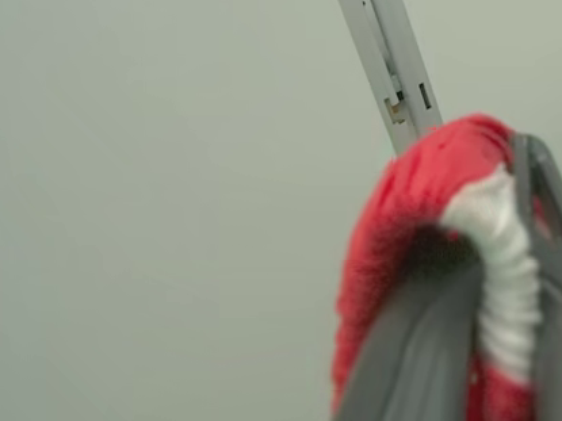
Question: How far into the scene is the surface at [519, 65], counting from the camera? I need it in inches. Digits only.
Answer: 35.2

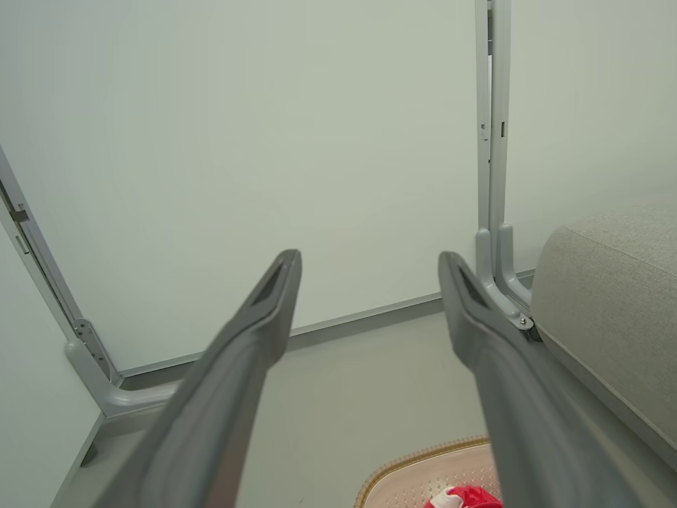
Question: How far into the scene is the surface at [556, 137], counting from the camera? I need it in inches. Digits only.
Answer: 32.1

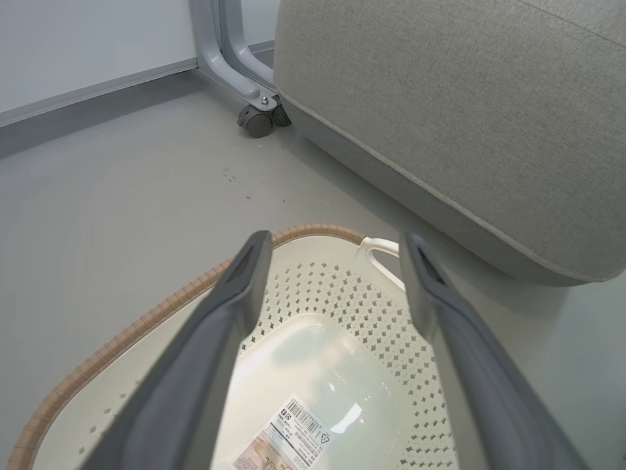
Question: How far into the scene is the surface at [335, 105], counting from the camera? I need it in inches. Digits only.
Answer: 17.5

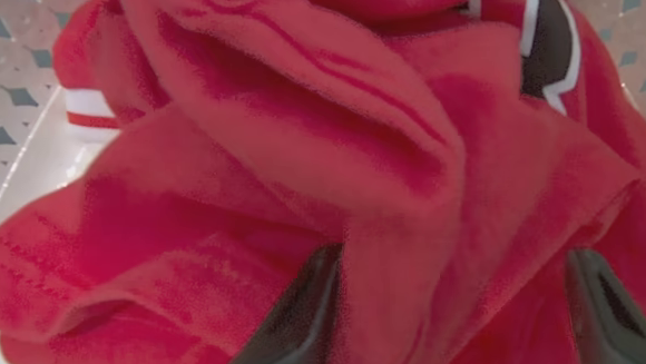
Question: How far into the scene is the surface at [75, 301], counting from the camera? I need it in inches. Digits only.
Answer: 4.7

